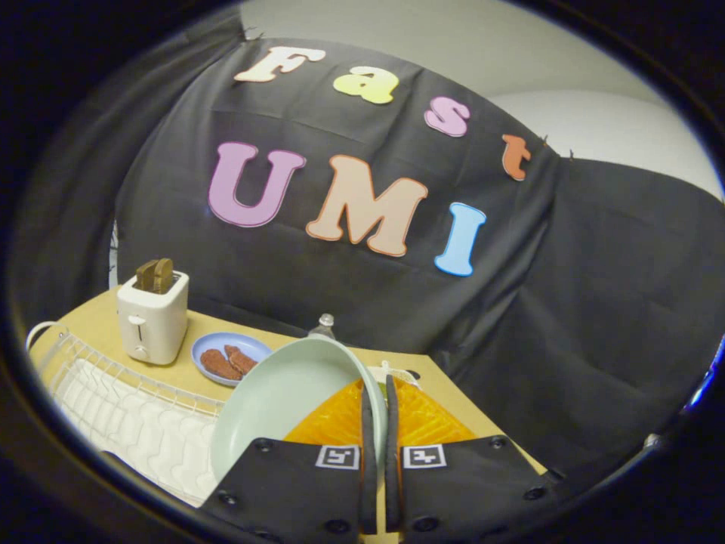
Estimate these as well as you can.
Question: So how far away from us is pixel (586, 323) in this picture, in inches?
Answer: 25.1 inches.

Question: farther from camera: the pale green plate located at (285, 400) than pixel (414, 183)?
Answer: No.

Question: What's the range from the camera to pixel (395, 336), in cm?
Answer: 87.5 centimeters.

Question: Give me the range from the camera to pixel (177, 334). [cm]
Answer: 41.0 centimeters.

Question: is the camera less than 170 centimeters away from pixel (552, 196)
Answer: Yes.

